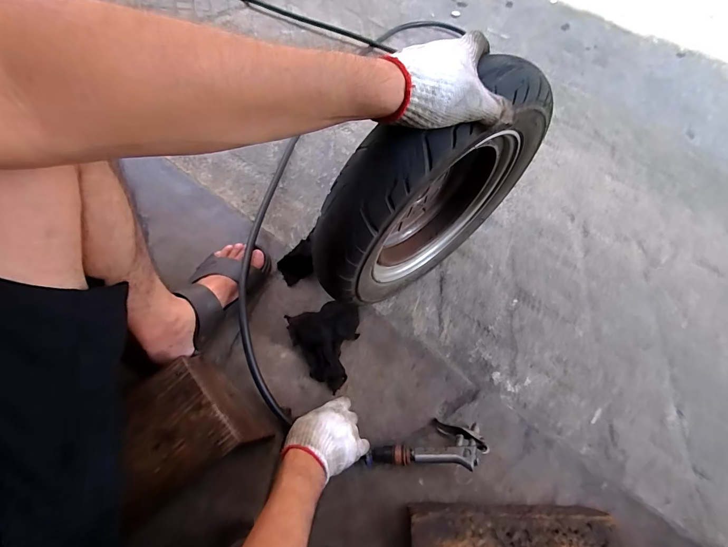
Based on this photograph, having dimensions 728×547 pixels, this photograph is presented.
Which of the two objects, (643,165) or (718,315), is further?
(643,165)

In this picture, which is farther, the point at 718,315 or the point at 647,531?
the point at 718,315

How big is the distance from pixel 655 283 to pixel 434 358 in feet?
1.766

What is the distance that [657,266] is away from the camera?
2.536 feet

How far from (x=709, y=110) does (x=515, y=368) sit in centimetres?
125.7

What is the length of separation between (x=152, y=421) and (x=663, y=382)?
86.9 centimetres

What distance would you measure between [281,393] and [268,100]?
18.82 inches

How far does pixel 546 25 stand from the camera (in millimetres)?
1273

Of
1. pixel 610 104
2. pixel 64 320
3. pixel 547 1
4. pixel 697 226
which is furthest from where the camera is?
pixel 547 1

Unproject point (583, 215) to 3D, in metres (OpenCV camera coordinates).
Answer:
(0.513, -0.136, 0.815)

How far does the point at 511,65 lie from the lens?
353mm

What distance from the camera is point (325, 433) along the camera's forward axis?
0.471 meters

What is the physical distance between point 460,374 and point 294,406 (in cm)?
28.9

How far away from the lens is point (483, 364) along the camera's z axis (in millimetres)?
629

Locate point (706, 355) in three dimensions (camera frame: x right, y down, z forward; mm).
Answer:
(674, 160, 687)

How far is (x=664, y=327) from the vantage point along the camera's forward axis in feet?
2.298

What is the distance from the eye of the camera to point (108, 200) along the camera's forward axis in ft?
1.039

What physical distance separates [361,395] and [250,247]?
324 millimetres

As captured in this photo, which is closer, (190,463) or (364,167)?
(364,167)

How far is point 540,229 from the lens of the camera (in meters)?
0.766

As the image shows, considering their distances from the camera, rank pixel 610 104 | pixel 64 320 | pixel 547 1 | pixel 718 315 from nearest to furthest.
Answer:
pixel 64 320
pixel 718 315
pixel 610 104
pixel 547 1

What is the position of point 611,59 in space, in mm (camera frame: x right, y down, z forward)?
(871, -751, 1228)

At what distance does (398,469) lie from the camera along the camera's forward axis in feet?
1.849
